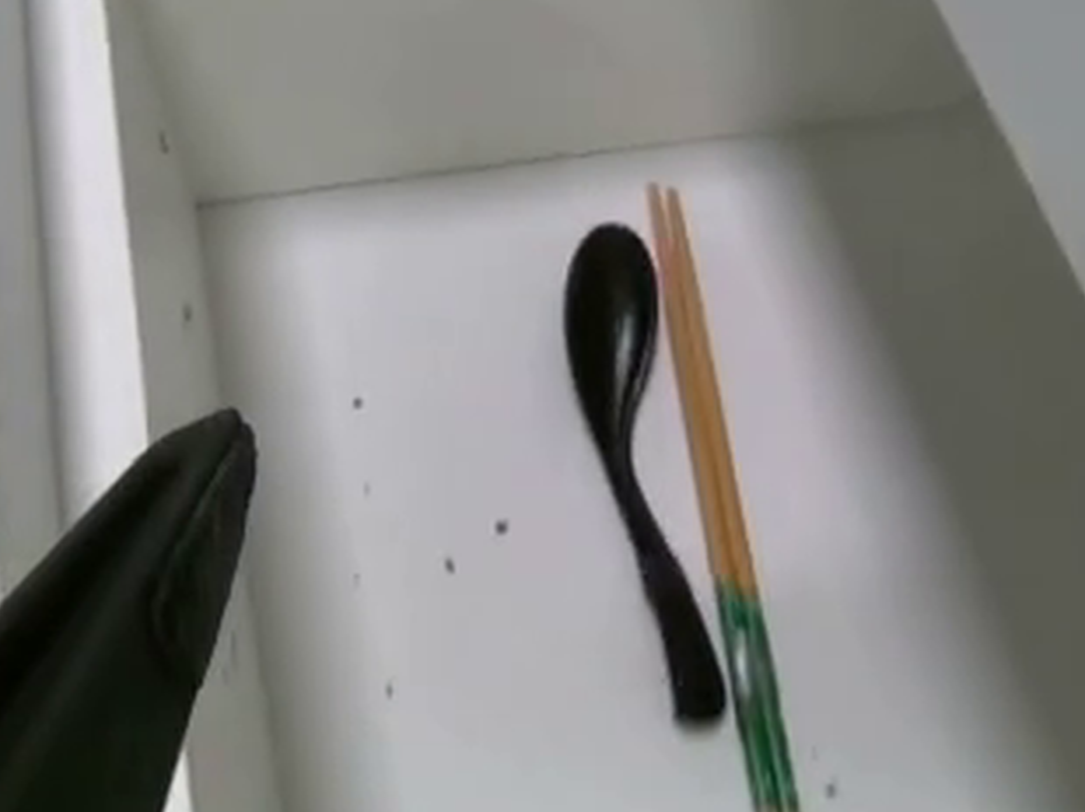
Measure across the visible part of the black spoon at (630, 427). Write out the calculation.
Real size ≈ 15.6 cm
Edge pixels: (598, 230), (679, 724)
Apparent size = √((679 − 598)² + (724 − 230)²) = 501 px
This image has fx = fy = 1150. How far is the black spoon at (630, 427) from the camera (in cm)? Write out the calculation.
Distance from the camera = focal length × real size / apparent size = 1150 × 15.6 / 501 = 35.8 cm
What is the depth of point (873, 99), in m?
0.407
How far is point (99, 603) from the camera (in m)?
0.092
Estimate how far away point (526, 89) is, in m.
0.386
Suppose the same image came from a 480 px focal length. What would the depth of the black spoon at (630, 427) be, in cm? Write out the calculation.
Distance from the camera = focal length × real size / apparent size = 480 × 15.6 / 501 = 14.9 cm
